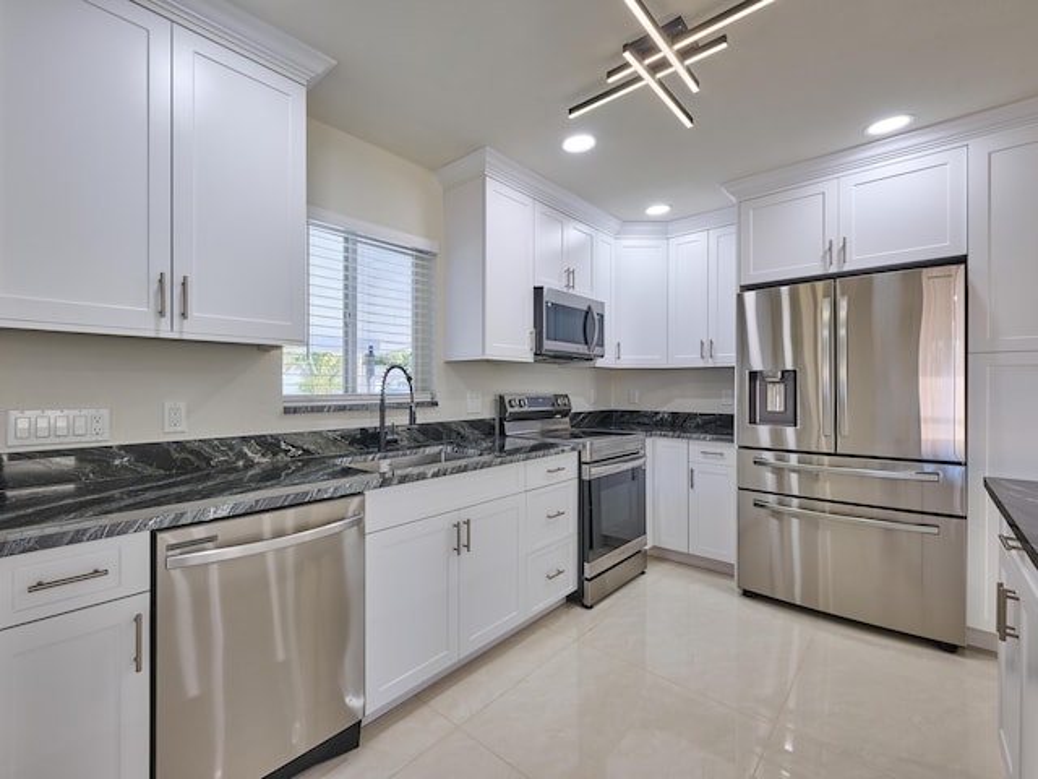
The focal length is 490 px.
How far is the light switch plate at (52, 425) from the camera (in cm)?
157.1
